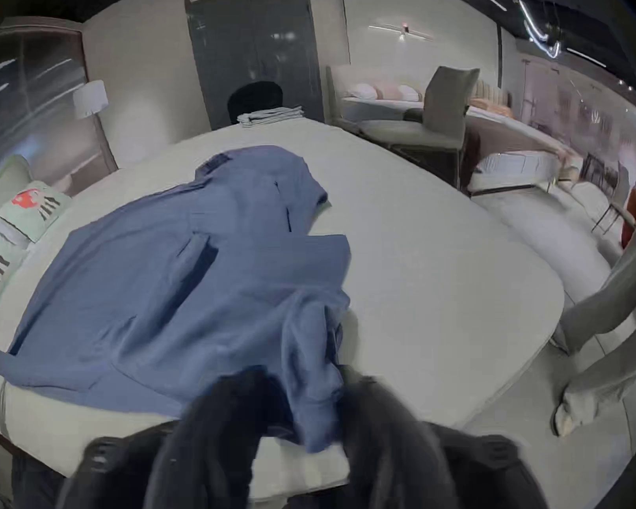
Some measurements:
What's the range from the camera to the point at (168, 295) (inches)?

6.9 in

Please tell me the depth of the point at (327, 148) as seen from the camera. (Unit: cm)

50.0 cm

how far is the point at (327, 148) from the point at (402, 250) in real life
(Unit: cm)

37.5 cm

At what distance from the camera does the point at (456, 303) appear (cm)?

17.5 cm

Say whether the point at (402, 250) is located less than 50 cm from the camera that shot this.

yes

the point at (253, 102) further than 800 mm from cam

yes

